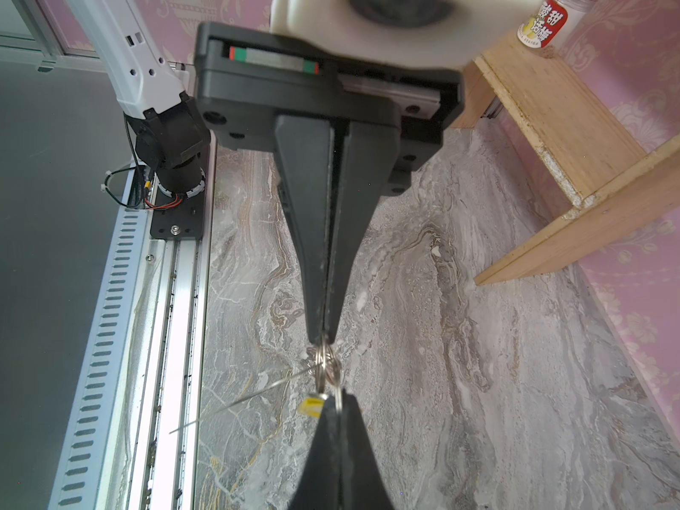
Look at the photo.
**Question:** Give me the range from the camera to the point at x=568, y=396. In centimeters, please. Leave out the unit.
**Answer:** 46

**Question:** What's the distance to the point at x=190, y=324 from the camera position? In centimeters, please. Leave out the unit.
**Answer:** 39

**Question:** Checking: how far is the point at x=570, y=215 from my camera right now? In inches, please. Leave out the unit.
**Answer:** 14

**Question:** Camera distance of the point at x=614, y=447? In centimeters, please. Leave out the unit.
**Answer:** 44

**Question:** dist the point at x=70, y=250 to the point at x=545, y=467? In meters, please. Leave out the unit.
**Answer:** 0.71

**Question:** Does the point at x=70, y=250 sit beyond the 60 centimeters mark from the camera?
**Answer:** no

